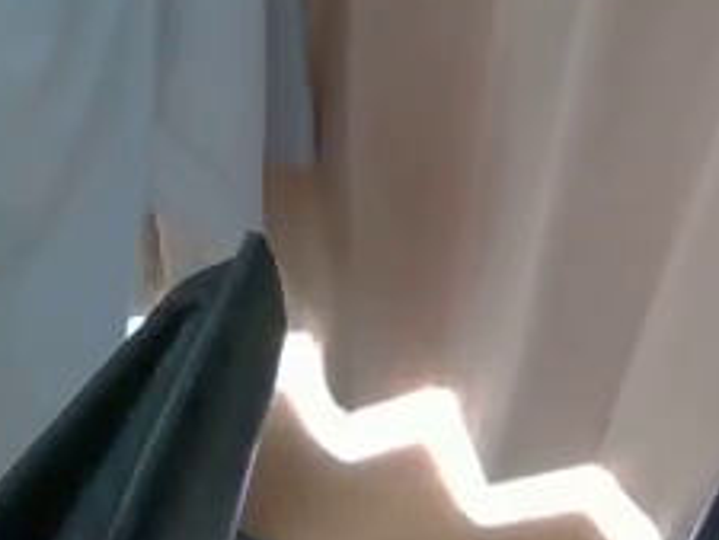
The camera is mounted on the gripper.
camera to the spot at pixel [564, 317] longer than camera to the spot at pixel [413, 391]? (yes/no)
No.
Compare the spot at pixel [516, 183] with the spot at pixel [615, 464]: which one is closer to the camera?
The spot at pixel [516, 183].
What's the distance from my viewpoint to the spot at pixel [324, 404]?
39.0 inches.
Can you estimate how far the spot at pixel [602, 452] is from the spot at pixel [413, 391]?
6.9 inches.
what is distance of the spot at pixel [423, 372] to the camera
35.6 inches.
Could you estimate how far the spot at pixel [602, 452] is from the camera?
34.0 inches.
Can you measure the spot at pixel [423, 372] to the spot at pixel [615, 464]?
7.2 inches.
